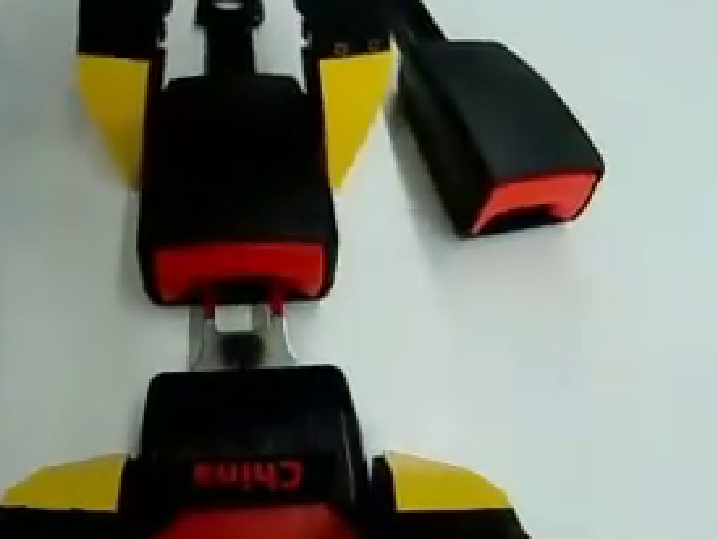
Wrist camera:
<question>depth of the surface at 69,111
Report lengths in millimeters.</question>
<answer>183 millimeters</answer>
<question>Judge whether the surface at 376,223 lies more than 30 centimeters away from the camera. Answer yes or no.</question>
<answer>no</answer>
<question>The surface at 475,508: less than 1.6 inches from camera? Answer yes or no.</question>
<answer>no</answer>
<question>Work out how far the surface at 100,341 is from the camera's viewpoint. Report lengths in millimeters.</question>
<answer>142 millimeters</answer>
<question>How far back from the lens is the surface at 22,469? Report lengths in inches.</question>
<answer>4.7 inches</answer>
